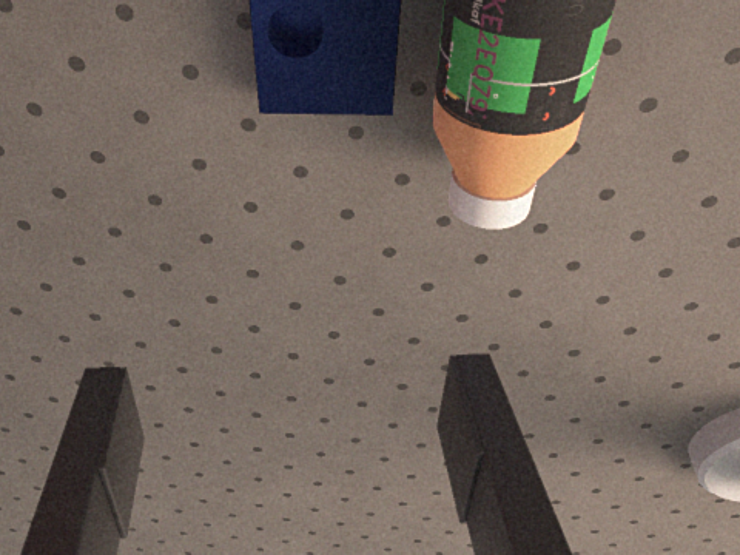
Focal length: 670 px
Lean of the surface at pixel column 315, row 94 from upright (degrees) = 90
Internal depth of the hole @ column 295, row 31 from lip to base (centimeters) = 1
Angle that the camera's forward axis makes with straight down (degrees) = 46
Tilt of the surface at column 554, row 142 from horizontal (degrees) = 30
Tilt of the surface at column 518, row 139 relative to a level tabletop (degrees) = 1
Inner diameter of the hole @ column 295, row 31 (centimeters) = 2
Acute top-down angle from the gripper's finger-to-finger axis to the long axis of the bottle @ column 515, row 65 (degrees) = 87
